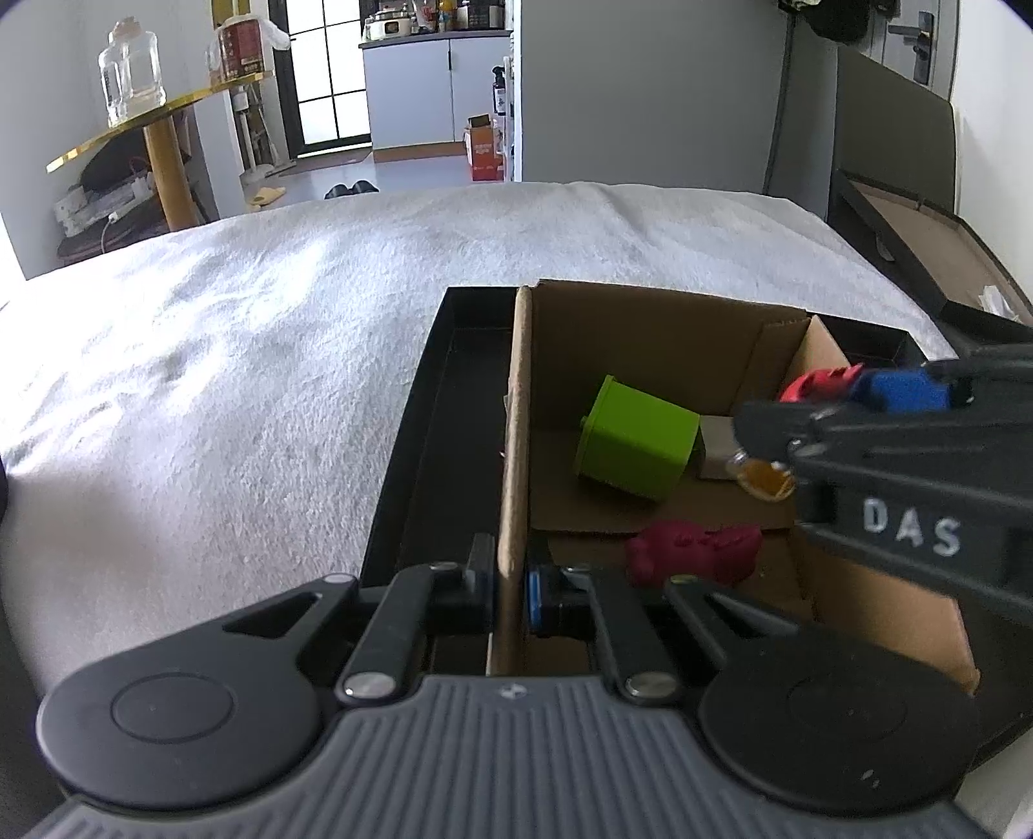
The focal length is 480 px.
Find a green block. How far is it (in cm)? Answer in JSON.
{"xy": [636, 443], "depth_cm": 18.8}
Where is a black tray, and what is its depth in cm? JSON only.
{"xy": [412, 414], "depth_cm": 24.2}
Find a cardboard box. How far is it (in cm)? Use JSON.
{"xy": [646, 336], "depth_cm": 20.6}
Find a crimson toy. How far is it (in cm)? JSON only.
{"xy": [695, 552], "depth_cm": 16.6}
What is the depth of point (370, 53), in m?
1.779
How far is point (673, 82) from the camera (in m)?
1.106
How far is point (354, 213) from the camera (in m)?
0.550
